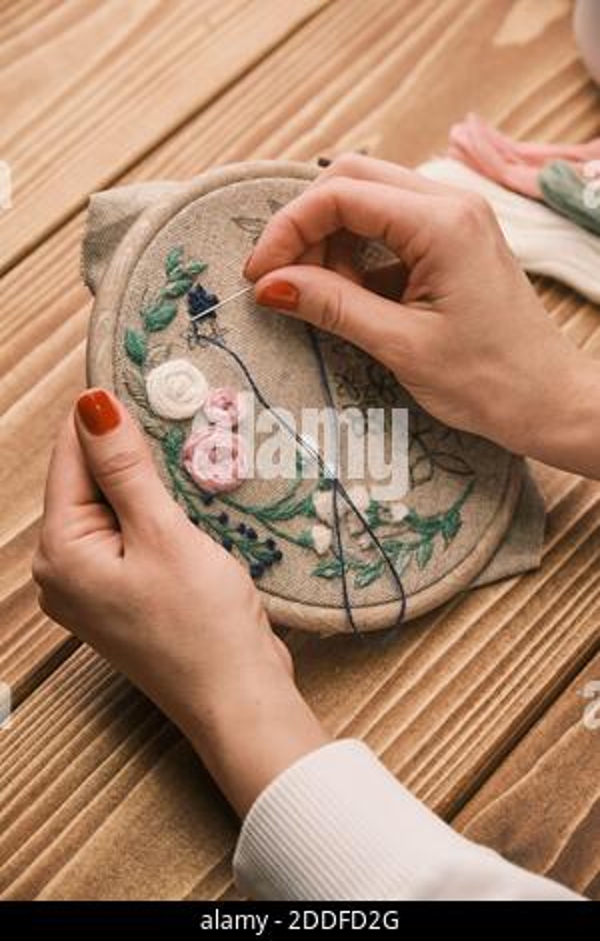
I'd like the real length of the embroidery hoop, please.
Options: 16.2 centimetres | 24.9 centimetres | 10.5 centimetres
16.2 centimetres

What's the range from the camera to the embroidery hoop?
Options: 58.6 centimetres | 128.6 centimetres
58.6 centimetres

